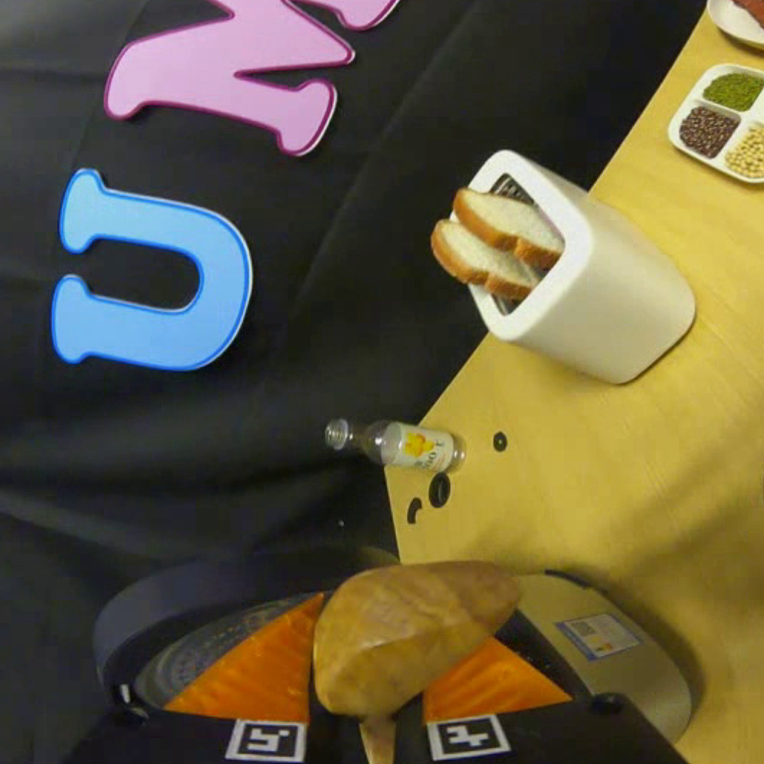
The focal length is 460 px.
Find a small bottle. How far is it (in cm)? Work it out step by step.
Pixel: (397, 443)
Edges: (326, 435), (463, 452)
Apparent span = √((463 - 326)² + (452 - 435)²) = 138 px
Real span ≈ 19.6 cm
Depth = focal length × real span / apparent span = 460 × 19.6 / 138 = 65.3 cm
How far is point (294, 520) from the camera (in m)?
0.896
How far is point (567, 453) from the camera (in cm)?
45.4
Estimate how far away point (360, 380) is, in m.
0.749
